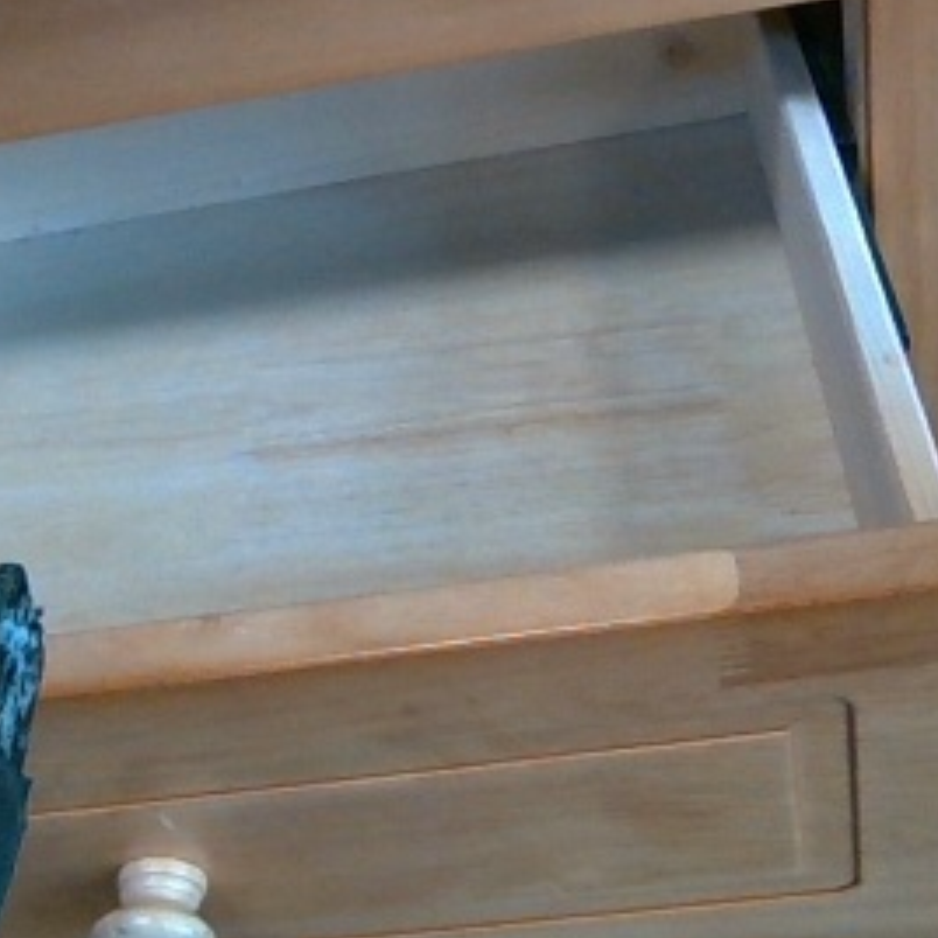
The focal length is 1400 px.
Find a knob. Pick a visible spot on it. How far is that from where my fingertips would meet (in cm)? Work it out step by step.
Where the fingertips would meet: at (578, 598), depth ≈ 10.0 cm
Knob: at (159, 918), depth ≈ 27.3 cm
Forward = object depth - fingertip depth = 27.3 - 10.0 = 17.3 cm
Right of the fingertips ≈ -6.9 cm
Down from the fingertips ≈ 10.2 cm
Straight-line distance = √(forward² + right² + down²) = √(17.3² + (-6.9)² + 10.2²) = 21.2 cm
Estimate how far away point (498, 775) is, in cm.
26.1
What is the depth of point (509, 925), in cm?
30.2
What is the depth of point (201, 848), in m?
0.280
